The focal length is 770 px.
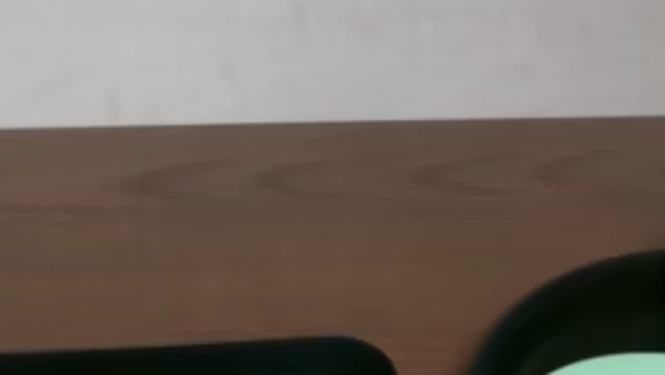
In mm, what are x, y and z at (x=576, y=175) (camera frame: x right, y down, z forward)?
(175, -8, 555)

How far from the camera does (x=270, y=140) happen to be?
22.87 inches

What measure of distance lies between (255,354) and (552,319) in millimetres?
151

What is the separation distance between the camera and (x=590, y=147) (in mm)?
598

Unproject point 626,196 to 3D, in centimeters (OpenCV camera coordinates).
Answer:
(20.1, 0.7, 52.8)

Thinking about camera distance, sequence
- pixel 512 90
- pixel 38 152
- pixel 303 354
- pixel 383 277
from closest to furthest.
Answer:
pixel 303 354 < pixel 383 277 < pixel 38 152 < pixel 512 90

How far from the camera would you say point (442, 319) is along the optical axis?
39.7cm

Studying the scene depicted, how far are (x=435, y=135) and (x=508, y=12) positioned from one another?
11.2 centimetres

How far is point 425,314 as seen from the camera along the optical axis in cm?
40.0

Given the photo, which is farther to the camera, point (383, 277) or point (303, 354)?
point (383, 277)

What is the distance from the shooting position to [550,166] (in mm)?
565

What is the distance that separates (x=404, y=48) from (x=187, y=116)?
178 mm

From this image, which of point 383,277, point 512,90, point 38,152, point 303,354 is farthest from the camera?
point 512,90

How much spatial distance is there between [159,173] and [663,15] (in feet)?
1.393

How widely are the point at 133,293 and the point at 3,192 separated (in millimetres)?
151

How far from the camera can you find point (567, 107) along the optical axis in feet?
2.160

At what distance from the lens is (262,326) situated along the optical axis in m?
0.385

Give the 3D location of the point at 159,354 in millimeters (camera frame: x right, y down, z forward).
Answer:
(-72, 70, 314)

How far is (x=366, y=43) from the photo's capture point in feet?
1.970

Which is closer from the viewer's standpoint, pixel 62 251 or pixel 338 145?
pixel 62 251

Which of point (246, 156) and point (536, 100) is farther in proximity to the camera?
point (536, 100)

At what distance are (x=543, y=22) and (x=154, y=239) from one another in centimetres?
35.9

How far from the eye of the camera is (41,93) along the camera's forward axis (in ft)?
1.879
